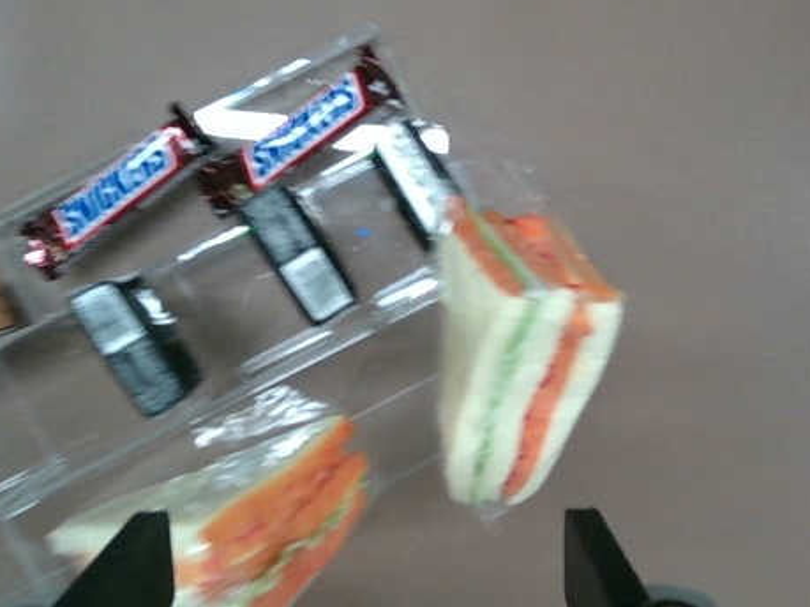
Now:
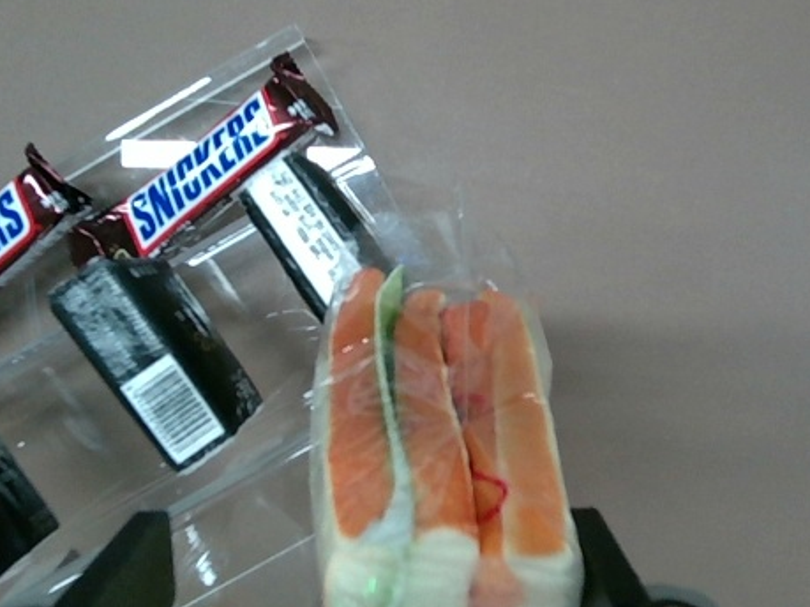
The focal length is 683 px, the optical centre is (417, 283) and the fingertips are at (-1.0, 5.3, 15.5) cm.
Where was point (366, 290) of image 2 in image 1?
[461, 206]
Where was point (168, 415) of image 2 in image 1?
[314, 288]
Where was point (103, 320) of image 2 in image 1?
[273, 223]
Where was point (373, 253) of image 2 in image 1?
[455, 187]
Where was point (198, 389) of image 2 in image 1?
[336, 271]
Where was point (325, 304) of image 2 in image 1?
[424, 218]
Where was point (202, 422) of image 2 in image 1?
[338, 294]
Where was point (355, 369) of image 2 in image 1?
[476, 239]
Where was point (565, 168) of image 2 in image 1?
[568, 142]
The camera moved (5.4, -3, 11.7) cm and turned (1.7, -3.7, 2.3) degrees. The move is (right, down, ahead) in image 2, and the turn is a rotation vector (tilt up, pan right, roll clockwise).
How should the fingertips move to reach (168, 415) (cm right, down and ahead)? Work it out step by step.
Match in image 1: (314, 288)
Lens distortion: small
Corrected for the turn = (314, 288) rotated by (-1.7, 3.7, -2.3) degrees = (359, 311)
Disparity in x = 359 - 168 = 191 px
Pixels from centre = 359 - 417 = -58 px
Depth = (focal length · move right - pixels from centre · move ahead) / disparity = (683 · 5.4 - (-58) · 11.7) / 191 = (3688.2 - (-678.6)) / 191 = 4366.8 / 191 = 22.9 cm
Right of the camera = (x - centre x) · depth / focal length = (168 - 417) · 22.9 / 683 = -8.3 cm
Down from the camera = (y - centre y) · depth / focal length = (415 - 283) · 22.9 / 683 = 4.4 cm
Offset = (right, down, depth) - fingertips = (-8.3, 4.4, 22.9) - (-1.0, 5.3, 15.5) = (-7.3, -0.9, 7.4) cm
Between the fingers? no
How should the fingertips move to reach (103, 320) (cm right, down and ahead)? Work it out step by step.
Match in image 1: (273, 223)
Lens distortion: small
Corrected for the turn = (273, 223) rotated by (-1.7, 3.7, -2.3) degrees = (317, 249)
Disparity in x = 317 - 103 = 214 px
Pixels from centre = 317 - 417 = -100 px
Depth = (focal length · move right - pixels from centre · move ahead) / disparity = (683 · 5.4 - (-100) · 11.7) / 214 = (3688.2 - (-1170)) / 214 = 4858.2 / 214 = 22.7 cm
Right of the camera = (x - centre x) · depth / focal length = (103 - 417) · 22.7 / 683 = -10.4 cm
Down from the camera = (y - centre y) · depth / focal length = (320 - 283) · 22.7 / 683 = 1.2 cm
Offset = (right, down, depth) - fingertips = (-10.4, 1.2, 22.7) - (-1.0, 5.3, 15.5) = (-9.4, -4.1, 7.2) cm
Between the fingers? no
